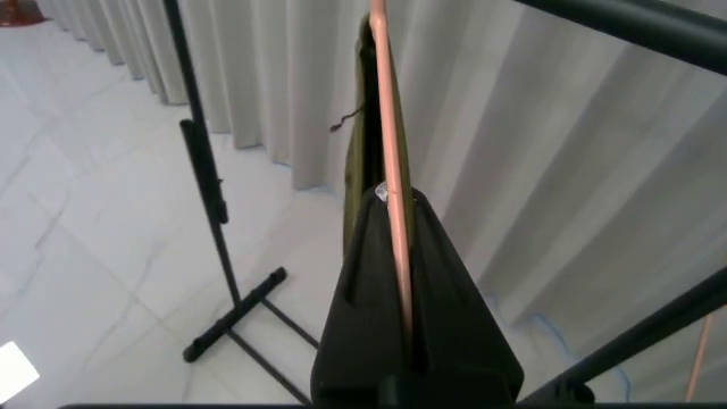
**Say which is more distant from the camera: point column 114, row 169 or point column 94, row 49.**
Point column 94, row 49.

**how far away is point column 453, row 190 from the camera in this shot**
43.4 inches.

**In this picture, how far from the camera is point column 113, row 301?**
46.5 inches.

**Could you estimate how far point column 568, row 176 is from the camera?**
35.0 inches.

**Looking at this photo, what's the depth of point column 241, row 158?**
66.3 inches.

